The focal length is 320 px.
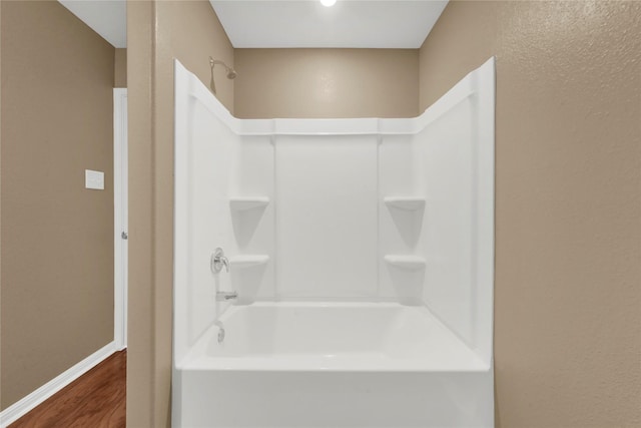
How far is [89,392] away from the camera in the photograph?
2.12m

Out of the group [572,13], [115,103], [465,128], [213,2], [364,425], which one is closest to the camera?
[572,13]

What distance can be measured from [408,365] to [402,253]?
1.07 m

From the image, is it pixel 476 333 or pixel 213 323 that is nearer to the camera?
pixel 476 333

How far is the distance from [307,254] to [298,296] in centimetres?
31

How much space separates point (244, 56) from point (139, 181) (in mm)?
1625

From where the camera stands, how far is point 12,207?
188 centimetres

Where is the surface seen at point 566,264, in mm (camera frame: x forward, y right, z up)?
(928, 717, -146)

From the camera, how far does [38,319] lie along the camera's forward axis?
2.06 metres

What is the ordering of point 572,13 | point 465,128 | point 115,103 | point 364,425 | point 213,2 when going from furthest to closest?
point 115,103
point 213,2
point 465,128
point 364,425
point 572,13

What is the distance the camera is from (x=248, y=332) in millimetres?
2109

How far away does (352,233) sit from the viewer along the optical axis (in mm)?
2264

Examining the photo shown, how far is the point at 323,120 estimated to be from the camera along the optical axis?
226 centimetres

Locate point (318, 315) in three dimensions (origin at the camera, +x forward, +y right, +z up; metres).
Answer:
(2.17, -0.01, -0.69)

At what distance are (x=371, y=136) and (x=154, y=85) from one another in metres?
1.46

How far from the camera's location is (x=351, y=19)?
80.0 inches

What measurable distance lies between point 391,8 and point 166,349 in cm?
216

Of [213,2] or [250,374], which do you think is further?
[213,2]

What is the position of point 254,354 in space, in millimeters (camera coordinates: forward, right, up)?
(2100, -433, -926)

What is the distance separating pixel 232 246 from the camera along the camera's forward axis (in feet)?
7.02

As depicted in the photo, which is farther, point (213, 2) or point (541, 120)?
point (213, 2)

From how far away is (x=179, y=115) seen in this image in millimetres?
1363

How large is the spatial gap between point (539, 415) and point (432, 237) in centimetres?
106
